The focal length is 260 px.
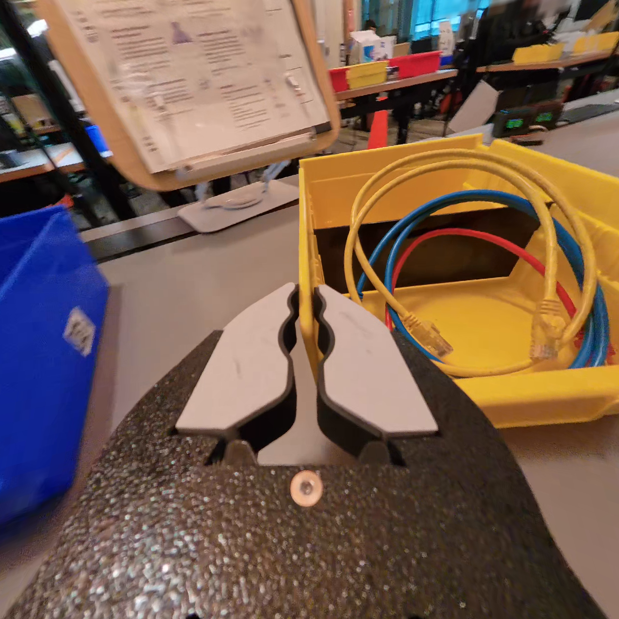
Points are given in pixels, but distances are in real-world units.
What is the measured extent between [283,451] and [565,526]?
0.492ft

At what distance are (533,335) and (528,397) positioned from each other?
63mm

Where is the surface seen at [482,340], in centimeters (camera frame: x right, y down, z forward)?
(13.9, 2.5, 21.0)

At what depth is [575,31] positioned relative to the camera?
7.616 ft

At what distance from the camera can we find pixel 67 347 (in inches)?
8.35

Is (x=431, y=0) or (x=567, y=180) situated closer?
(x=567, y=180)

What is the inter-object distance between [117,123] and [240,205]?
0.676 ft

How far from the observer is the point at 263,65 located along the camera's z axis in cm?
37.4

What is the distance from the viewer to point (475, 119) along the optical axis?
272.4 centimetres

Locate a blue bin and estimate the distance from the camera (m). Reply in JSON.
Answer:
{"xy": [38, 335], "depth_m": 0.181}

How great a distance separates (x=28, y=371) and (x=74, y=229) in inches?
8.06

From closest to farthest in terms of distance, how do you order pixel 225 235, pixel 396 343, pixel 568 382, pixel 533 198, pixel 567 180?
pixel 396 343 < pixel 568 382 < pixel 533 198 < pixel 567 180 < pixel 225 235

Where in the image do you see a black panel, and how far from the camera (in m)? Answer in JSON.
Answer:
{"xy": [418, 257], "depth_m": 0.243}

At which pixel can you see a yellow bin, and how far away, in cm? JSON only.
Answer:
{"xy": [536, 395], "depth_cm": 12.0}

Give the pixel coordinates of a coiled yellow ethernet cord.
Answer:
(548, 253)

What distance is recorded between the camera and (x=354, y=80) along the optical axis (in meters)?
1.597

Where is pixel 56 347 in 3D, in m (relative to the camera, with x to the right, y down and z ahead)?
(-0.191, 0.029, 0.198)

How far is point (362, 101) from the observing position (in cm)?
172.0

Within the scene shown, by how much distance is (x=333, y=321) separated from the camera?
0.099m

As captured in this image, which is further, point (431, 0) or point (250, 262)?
point (431, 0)

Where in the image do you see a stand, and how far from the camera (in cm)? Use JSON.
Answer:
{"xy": [199, 92], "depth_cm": 34.6}

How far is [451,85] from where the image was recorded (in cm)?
417.4

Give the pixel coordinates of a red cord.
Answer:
[469,232]
